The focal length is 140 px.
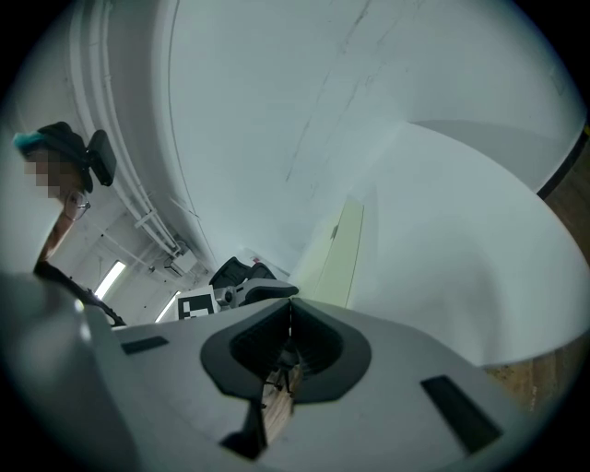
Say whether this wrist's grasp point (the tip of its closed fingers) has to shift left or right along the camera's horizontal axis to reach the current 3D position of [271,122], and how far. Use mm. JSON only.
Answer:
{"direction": "left", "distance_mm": 105}

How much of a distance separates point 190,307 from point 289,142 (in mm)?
676

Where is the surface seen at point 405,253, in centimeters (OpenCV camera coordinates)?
(14.0, 2.7, 15.1)

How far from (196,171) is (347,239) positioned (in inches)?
54.43

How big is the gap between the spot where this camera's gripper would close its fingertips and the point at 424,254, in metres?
0.15

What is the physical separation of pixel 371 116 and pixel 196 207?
1.95m

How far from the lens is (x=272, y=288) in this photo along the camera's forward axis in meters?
0.24

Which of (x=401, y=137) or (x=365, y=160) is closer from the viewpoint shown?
(x=401, y=137)

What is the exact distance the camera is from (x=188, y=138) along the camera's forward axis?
0.81 meters

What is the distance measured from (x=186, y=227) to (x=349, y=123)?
316.8 centimetres

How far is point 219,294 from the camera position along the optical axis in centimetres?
18.8

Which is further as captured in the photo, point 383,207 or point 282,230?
point 282,230

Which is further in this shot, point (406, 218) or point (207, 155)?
point (207, 155)

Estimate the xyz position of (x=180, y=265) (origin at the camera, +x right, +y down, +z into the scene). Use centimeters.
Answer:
(-320.0, 91.6, 314.4)

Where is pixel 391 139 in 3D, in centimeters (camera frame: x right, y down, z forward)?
(34.2, -33.5, 38.6)

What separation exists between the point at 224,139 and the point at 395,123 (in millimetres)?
879

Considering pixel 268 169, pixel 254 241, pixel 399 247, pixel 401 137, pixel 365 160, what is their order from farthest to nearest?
1. pixel 254 241
2. pixel 268 169
3. pixel 365 160
4. pixel 401 137
5. pixel 399 247

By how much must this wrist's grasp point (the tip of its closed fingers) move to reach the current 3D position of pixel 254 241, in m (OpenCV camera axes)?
(-0.424, 0.033, 1.313)

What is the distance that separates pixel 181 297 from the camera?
0.16m

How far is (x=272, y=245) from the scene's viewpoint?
1.30m

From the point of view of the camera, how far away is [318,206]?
0.76 m

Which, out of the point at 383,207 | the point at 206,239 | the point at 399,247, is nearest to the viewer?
the point at 399,247

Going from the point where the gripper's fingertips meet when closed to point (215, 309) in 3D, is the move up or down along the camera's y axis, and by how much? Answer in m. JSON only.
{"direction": "down", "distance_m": 0.056}

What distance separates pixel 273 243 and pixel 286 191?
61.6 centimetres

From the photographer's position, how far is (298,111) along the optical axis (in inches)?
17.88

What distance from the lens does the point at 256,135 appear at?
60.7cm

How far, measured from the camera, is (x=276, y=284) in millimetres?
249
